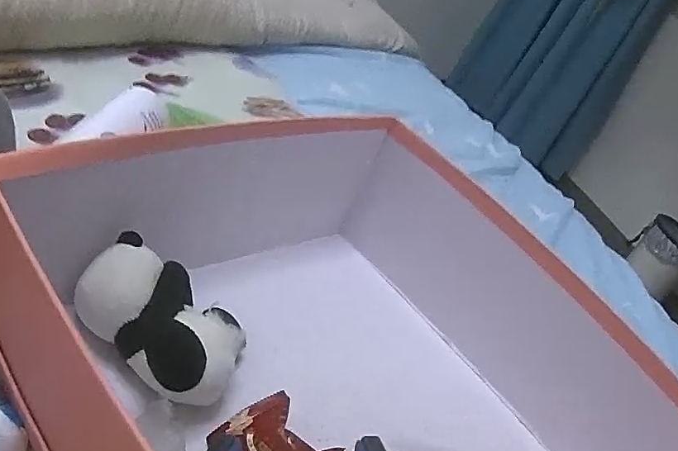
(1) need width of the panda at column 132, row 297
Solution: 5.3 cm
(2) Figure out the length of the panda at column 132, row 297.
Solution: 10.3 cm
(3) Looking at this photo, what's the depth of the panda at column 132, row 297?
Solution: 33.2 cm
